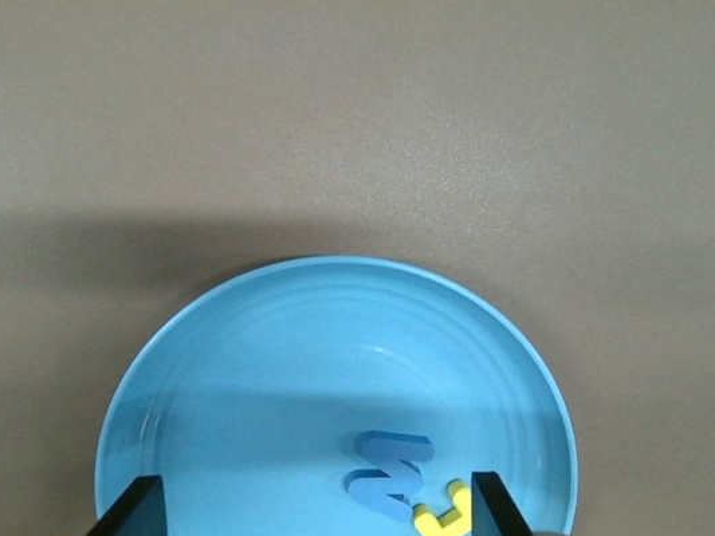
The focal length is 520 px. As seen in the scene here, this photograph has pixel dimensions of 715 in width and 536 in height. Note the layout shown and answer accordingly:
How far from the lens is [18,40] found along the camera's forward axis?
0.686ft

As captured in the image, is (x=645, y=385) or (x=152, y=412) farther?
(x=645, y=385)

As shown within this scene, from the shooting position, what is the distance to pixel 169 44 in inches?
8.38

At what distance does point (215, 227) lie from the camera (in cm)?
21.9

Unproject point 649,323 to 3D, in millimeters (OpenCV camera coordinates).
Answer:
(132, 25, 234)

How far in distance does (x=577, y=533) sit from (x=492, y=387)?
91 mm

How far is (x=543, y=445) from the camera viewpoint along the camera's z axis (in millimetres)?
219

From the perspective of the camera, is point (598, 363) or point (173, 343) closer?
point (173, 343)

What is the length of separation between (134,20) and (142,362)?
0.14 metres

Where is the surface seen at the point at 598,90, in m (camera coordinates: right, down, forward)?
(0.103, -0.076, 0.224)

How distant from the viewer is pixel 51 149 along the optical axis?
21.3 cm

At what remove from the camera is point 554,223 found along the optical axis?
8.96 inches

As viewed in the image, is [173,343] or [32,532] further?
[32,532]

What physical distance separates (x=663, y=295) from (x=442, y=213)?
10.8 cm

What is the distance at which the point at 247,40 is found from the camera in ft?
0.70

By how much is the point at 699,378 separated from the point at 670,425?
0.03 metres

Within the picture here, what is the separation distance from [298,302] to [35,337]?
0.12 metres

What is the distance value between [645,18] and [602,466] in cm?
19.9

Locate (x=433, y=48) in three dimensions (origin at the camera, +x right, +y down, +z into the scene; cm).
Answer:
(3.2, -9.1, 21.9)

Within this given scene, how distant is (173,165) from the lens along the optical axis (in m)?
0.22

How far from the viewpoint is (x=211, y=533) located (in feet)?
0.73
